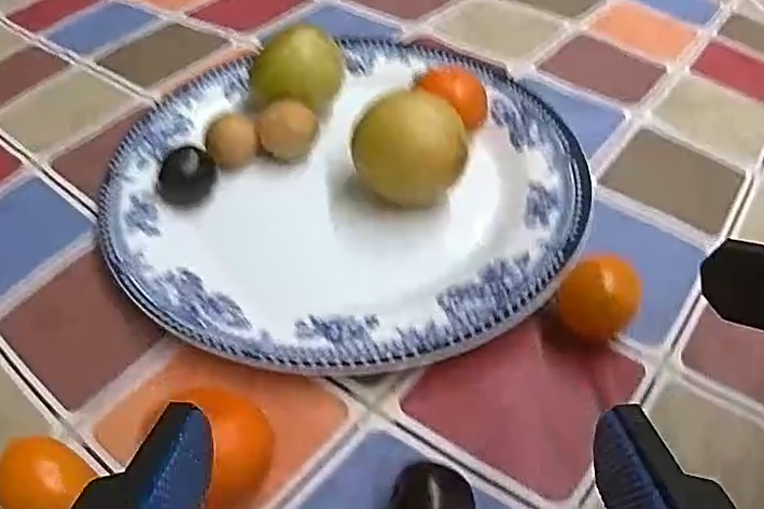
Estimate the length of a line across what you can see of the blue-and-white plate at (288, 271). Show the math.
Physical span ≈ 21.5 cm
Opposite edges: (99, 206), (591, 206)
Span in pixels = 591 − 99 = 492 px
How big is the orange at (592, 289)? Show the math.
Physical span ≈ 2.9 cm
Opposite edges: (571, 268), (627, 324)
Span in pixels = √((627 − 571)² + (324 − 268)²) = 79 px
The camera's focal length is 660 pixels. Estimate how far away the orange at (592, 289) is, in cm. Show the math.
Distance from the camera = focal length × physical span ÷ span in pixels = 660 × 2.9 ÷ 79 = 24.2 cm
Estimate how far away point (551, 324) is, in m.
0.25
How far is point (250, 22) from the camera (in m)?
0.42
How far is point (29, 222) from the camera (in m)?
0.28
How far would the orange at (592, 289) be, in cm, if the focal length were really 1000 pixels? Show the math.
Distance from the camera = focal length × physical span ÷ span in pixels = 1000 × 2.9 ÷ 79 = 36.7 cm
